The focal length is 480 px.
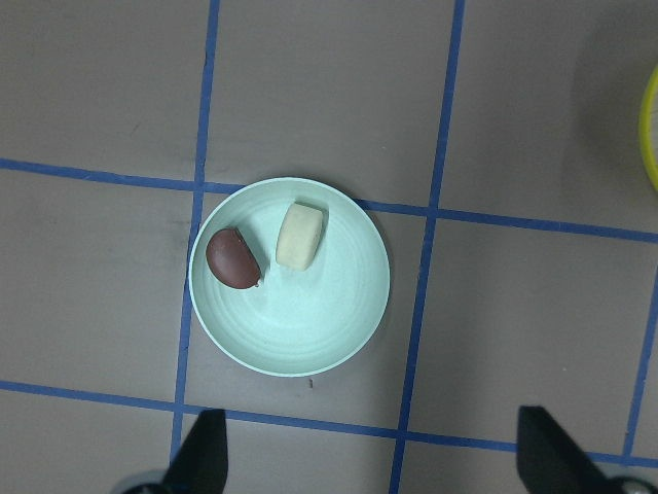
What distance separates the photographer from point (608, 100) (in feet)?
1.56

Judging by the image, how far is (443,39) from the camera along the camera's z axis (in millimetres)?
473

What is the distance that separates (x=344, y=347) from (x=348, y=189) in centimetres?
16.2

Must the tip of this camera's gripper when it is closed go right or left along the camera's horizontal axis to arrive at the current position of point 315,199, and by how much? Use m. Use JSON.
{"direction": "left", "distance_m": 0.029}

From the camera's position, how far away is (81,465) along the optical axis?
1.725 ft

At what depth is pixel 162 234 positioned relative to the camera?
0.50m

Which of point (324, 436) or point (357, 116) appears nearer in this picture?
point (357, 116)

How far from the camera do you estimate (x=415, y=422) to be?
1.681 feet

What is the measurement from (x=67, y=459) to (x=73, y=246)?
238 millimetres

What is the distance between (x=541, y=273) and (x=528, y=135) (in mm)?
141

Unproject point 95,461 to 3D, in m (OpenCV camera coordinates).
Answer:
(-0.261, 0.235, 0.525)

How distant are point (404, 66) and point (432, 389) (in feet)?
1.10

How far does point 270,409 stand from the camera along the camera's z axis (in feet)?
1.69

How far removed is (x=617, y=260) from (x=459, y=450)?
0.850ft

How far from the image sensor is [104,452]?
0.52m

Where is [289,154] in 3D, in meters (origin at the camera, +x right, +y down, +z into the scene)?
(-0.043, -0.096, 0.488)

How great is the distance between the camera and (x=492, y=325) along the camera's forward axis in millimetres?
500

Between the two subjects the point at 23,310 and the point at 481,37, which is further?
the point at 23,310

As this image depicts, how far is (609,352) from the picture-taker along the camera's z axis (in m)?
0.50

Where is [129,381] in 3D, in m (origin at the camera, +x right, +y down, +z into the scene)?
(-0.219, 0.143, 0.515)

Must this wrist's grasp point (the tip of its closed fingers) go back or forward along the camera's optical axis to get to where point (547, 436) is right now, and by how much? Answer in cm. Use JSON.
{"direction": "back", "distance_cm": 3.3}

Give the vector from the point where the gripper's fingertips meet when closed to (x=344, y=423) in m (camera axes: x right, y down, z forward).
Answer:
(0.002, 0.131, 0.354)

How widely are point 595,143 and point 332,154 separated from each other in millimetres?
265

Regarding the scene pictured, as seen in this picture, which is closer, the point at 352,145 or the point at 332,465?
the point at 352,145

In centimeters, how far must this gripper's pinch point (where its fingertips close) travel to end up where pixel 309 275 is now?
33.9
